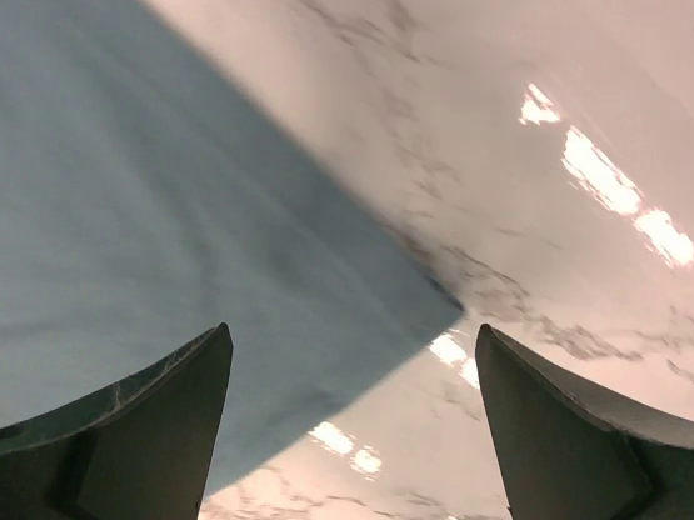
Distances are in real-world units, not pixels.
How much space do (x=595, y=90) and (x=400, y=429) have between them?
0.137 meters

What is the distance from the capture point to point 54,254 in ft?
0.652

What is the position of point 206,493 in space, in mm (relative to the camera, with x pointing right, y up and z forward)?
(-66, -111, 230)

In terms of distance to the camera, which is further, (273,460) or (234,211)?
(273,460)

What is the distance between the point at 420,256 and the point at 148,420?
10.2 cm

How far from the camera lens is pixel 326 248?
0.172 m

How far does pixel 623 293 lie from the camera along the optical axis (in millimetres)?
155

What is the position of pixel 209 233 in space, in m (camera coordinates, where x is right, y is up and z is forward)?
(-0.050, 0.010, 0.180)

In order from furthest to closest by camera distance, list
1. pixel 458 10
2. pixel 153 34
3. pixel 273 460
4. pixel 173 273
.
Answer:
pixel 273 460 → pixel 173 273 → pixel 153 34 → pixel 458 10

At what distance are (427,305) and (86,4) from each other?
0.150m

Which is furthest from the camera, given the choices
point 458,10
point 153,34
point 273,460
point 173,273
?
point 273,460

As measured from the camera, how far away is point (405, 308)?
0.173 m

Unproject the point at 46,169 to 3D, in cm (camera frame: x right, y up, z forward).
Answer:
(-11.3, 3.4, 18.5)

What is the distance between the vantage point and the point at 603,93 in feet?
0.449

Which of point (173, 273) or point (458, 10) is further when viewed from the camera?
point (173, 273)

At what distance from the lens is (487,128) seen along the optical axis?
0.481 ft

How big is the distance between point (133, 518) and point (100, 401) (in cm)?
2.2

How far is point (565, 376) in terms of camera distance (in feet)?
0.327

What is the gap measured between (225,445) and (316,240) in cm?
10.8

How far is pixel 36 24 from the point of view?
0.545 feet

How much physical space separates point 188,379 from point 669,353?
0.151 metres

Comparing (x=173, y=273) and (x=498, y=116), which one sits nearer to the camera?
(x=498, y=116)

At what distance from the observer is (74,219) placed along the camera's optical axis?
19.0 cm
